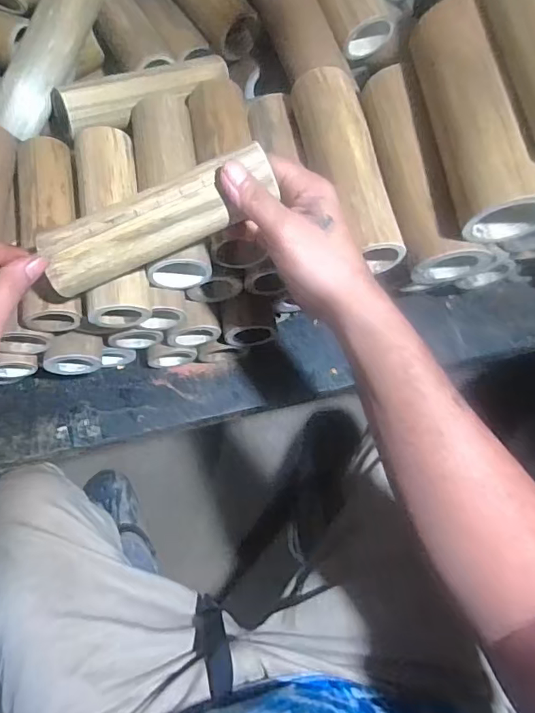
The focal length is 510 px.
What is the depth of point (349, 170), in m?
0.391
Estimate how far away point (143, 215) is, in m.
0.343
